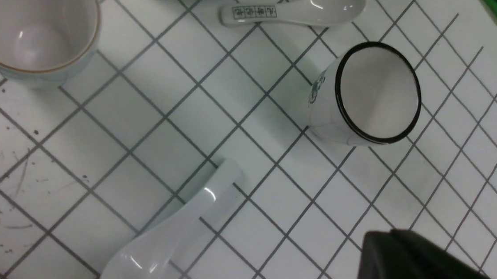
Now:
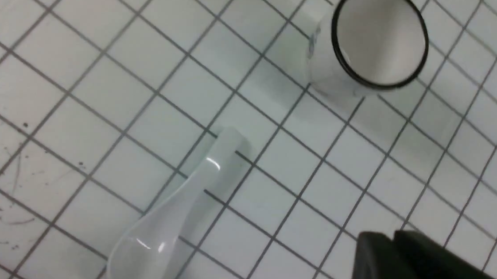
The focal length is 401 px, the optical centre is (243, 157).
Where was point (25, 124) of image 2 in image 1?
[36, 131]
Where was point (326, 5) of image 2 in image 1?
[330, 55]
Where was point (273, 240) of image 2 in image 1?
[257, 274]
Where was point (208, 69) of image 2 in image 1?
[217, 102]
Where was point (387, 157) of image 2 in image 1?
[371, 206]
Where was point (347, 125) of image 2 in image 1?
[338, 170]
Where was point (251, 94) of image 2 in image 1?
[253, 130]
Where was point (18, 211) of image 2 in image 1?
[17, 216]
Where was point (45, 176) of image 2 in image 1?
[48, 184]
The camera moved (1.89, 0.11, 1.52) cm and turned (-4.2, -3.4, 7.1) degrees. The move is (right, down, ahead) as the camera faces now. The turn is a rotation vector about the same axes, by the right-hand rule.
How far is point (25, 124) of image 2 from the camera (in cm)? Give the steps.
In image 1: (36, 131)
Lens distortion: small
Without the rotation = (36, 131) rotated by (4.2, 3.4, -7.1) degrees = (61, 126)
Shift in x = 61 - 25 = 36 px
Pixels from centre = 61 - 243 = -182 px
Depth = (focal length * move right - pixels from centre * move ahead) / shift = (401 * 1.89 - (-182) * 1.52) / 36 = (757.89 - (-276.64)) / 36 = 1034.53 / 36 = 28.7 cm
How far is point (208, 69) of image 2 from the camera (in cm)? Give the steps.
In image 1: (217, 102)
Lens distortion: small
Without the rotation = (217, 102) rotated by (4.2, 3.4, -7.1) degrees = (232, 74)
Shift in x = 232 - 208 = 24 px
Pixels from centre = 232 - 243 = -11 px
Depth = (focal length * move right - pixels from centre * move ahead) / shift = (401 * 1.89 - (-11) * 1.52) / 24 = (757.89 - (-16.72)) / 24 = 774.61 / 24 = 32.3 cm
